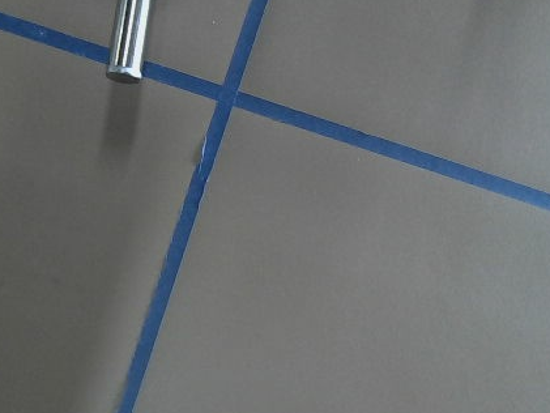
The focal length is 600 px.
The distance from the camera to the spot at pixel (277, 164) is thirty-seven centimetres.
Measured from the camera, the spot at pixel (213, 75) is thirty-seven centimetres away.
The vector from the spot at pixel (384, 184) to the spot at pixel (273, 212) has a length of seven centimetres.
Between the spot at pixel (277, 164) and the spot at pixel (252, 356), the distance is twelve centimetres.
